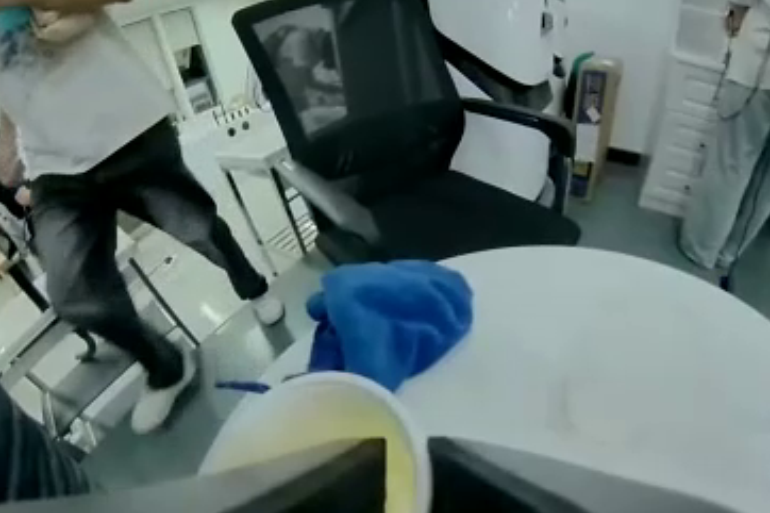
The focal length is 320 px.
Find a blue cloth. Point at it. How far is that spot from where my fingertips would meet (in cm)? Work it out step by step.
Where the fingertips would meet: pixel (380, 431), depth ≈ 10.7 cm
Blue cloth: pixel (394, 318), depth ≈ 22.0 cm
Ahead = object depth − fingertip depth = 22.0 − 10.7 = 11.3 cm
Right of the fingertips ≈ 0.3 cm
Down from the fingertips ≈ -2.7 cm
Distance = √(ahead² + right² + down²) = √(11.3² + 0.3² + (-2.7)²) = 11.6 cm
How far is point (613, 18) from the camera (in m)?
1.255
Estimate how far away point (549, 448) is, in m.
0.167
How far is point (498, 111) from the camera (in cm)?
72.0
